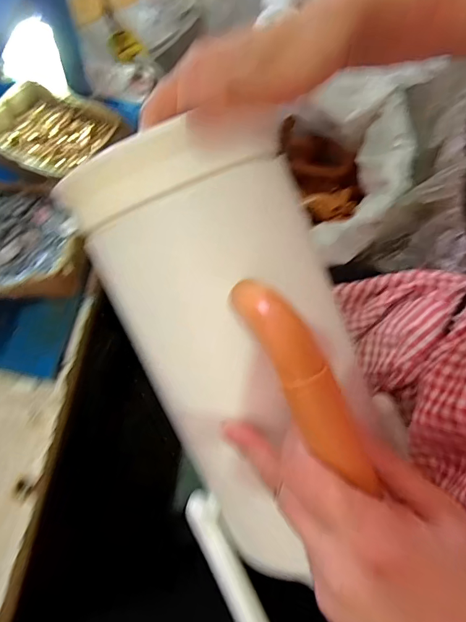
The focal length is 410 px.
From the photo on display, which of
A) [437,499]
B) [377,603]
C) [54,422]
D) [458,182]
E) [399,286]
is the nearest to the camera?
[377,603]

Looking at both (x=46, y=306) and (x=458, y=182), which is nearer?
(x=46, y=306)

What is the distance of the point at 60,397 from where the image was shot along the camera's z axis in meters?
0.380

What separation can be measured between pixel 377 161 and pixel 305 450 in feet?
2.242

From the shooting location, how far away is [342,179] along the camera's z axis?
0.952m

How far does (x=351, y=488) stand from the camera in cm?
21.5

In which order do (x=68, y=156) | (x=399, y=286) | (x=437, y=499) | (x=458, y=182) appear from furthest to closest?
(x=458, y=182) > (x=399, y=286) > (x=68, y=156) > (x=437, y=499)

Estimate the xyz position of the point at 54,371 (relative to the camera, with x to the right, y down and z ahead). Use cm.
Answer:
(-16.9, 5.5, 38.5)

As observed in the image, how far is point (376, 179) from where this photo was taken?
763mm

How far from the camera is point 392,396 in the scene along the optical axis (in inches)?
15.62

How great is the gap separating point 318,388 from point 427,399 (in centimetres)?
13.3

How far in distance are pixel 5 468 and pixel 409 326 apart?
39.3 cm

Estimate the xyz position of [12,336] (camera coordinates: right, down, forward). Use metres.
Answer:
(-0.210, 0.023, 0.380)

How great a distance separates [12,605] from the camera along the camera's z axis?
0.331 metres

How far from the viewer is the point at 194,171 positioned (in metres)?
0.235

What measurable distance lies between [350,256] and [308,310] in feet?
1.444

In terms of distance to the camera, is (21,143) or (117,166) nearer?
(117,166)

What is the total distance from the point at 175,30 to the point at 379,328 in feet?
3.136

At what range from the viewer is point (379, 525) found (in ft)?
0.670

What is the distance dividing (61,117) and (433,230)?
567 millimetres

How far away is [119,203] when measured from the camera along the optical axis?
242 mm

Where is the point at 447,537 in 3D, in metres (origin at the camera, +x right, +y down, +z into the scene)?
(0.099, 0.103, 0.213)

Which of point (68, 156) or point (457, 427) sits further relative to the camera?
point (68, 156)
